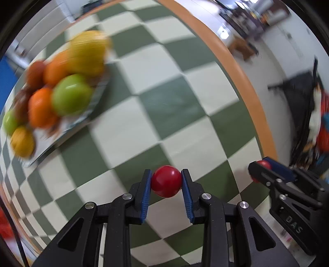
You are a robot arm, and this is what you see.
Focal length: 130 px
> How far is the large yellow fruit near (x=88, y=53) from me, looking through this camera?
Maybe 9.4 centimeters.
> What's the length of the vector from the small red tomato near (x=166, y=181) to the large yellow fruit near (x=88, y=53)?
~15.8 centimeters
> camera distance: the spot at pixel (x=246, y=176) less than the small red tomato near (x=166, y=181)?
no
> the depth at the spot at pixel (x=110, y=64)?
It's roughly 16.8 centimeters from the lens.
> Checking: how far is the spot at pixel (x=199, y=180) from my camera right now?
Its depth is about 18.2 centimeters.
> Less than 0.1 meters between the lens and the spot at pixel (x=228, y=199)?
no
